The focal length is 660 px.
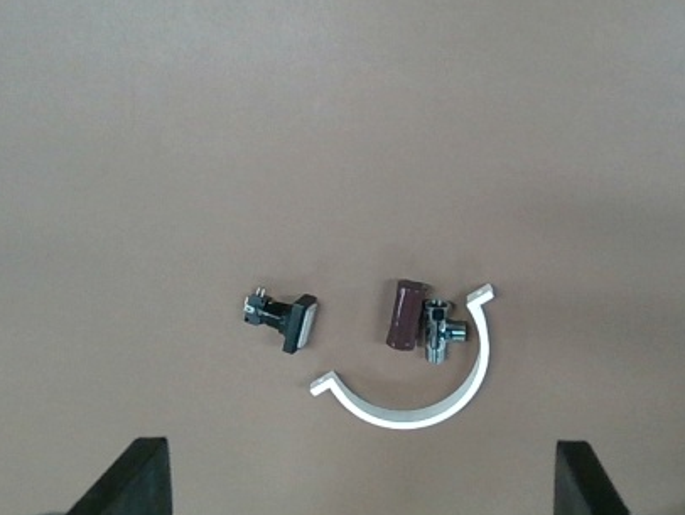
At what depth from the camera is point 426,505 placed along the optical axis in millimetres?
679

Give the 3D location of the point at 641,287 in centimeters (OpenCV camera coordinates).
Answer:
(28.5, 2.9, 59.8)

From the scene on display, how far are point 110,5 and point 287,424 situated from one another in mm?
430

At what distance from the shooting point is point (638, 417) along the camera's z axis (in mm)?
630

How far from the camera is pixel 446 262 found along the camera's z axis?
0.61 m

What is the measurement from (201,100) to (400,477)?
1.374 ft

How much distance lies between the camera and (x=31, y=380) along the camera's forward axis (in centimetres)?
69.5

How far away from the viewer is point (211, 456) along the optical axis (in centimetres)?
69.3

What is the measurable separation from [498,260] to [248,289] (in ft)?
0.79

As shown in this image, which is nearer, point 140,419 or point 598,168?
point 598,168

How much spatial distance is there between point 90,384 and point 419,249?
0.36 metres

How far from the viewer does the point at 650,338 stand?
60.9cm

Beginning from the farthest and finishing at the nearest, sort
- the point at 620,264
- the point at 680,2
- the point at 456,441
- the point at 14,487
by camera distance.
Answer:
the point at 14,487 → the point at 456,441 → the point at 620,264 → the point at 680,2

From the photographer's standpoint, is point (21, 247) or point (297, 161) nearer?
point (297, 161)

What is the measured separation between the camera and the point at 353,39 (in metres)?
0.58

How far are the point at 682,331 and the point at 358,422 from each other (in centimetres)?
33.0

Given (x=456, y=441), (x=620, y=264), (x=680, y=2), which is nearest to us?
(x=680, y=2)

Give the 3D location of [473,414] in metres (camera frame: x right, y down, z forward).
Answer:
(0.131, 0.156, 0.649)

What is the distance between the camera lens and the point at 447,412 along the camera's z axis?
2.058 feet

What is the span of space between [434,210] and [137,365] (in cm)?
33.5

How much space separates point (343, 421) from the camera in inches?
26.26

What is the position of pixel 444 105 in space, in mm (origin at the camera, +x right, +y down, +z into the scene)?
(93, -137, 581)
